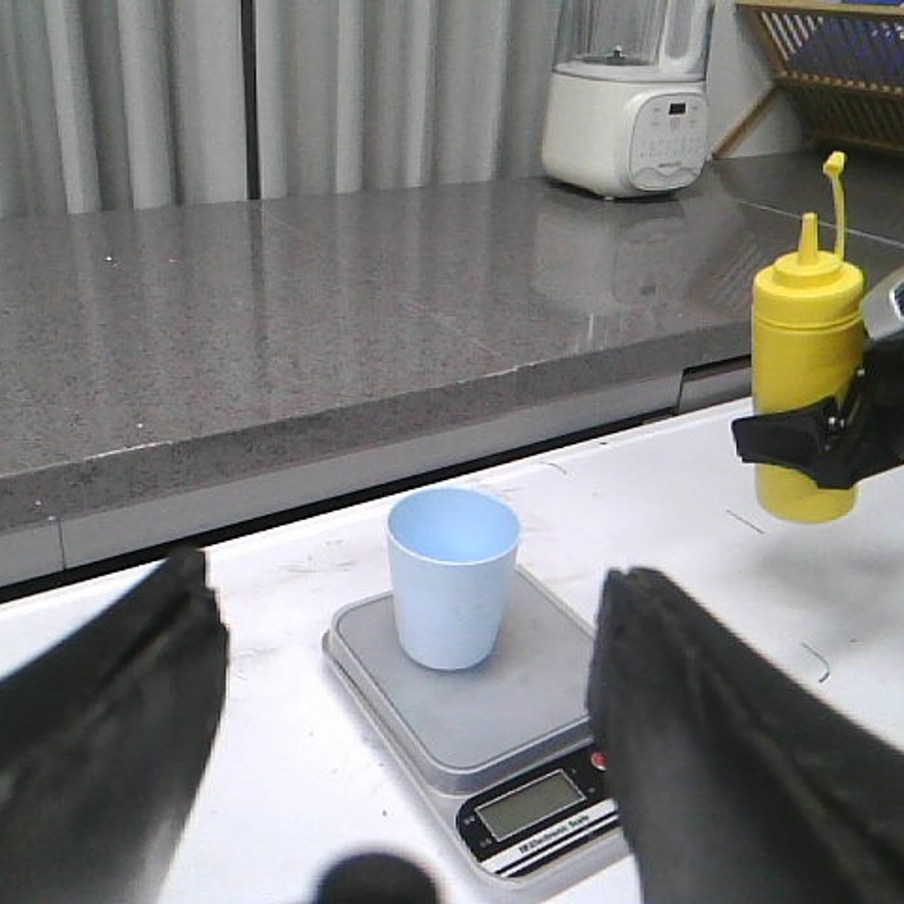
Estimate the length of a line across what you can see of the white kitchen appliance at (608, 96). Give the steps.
Real size ≈ 22.1 cm
Opposite edges: (548, 94), (705, 100)
Apparent size = √((705 - 548)² + (100 - 94)²) = 157 px
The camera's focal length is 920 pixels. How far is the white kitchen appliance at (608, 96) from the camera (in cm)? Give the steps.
Depth = focal length · real size / apparent size = 920 · 22.1 / 157 = 129.5 cm
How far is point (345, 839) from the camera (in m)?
0.468
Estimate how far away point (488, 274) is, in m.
1.018
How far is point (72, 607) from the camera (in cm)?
62.3
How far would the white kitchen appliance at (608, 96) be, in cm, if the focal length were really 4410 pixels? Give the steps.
Depth = focal length · real size / apparent size = 4410 · 22.1 / 157 = 620.8 cm
